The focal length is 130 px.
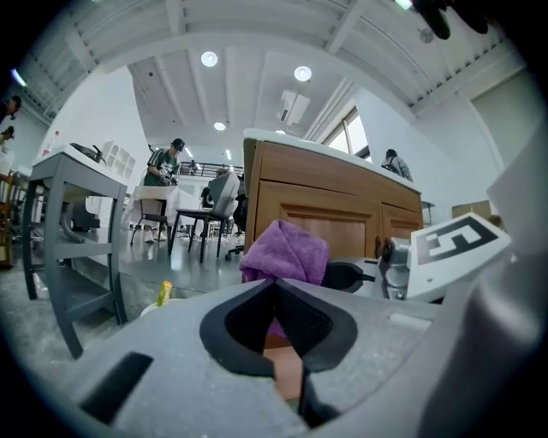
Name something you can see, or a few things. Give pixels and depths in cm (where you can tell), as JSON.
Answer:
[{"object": "standing person", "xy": [165, 170]}, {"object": "chair", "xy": [217, 205], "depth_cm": 102.0}]

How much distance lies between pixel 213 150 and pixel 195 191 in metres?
2.33

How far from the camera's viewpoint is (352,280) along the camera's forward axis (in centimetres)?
11.7

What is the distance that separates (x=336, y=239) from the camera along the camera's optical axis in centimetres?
21.9

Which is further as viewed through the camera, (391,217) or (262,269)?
(391,217)

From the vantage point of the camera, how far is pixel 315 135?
5129mm

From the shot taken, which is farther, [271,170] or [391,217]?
[391,217]

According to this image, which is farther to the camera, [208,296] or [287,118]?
[287,118]

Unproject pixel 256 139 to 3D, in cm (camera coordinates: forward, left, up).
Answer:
(20.1, 2.9, 13.0)

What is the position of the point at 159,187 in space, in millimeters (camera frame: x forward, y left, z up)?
(1075, 1184, 297)

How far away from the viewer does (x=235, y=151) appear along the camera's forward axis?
612.0cm

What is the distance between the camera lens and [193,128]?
4.85 meters

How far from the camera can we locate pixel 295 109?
4218mm

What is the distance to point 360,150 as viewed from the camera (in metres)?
3.17

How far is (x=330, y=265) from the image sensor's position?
5.40 inches

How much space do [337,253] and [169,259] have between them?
120.5 cm

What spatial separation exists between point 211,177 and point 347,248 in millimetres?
6688

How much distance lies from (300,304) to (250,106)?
247.63 inches
